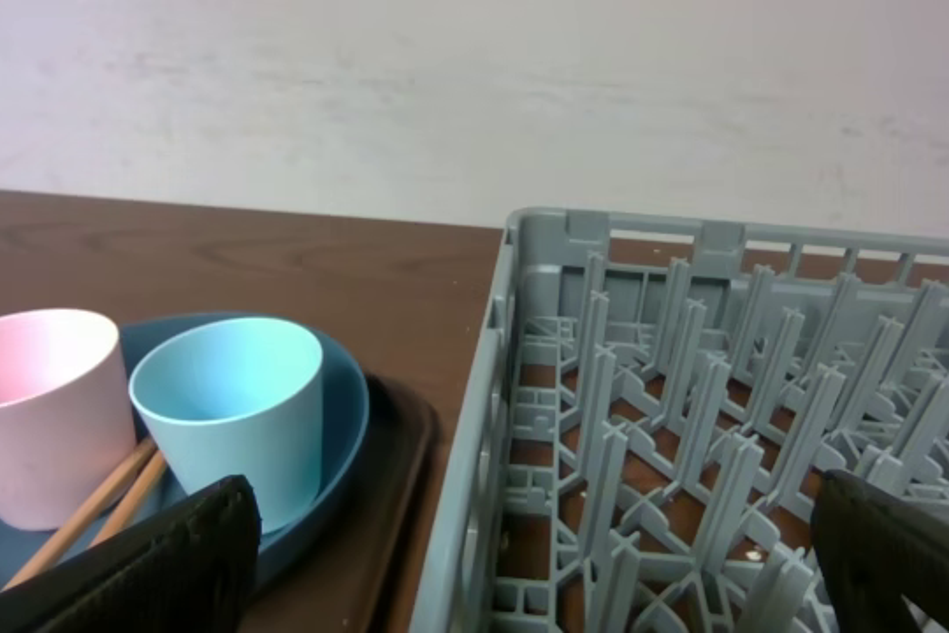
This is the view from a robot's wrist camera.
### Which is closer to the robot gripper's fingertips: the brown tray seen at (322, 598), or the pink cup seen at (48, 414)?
the brown tray

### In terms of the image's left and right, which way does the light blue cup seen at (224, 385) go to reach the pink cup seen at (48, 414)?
left

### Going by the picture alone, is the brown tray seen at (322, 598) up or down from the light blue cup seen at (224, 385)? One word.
down

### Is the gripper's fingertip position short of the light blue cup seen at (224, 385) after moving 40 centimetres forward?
no

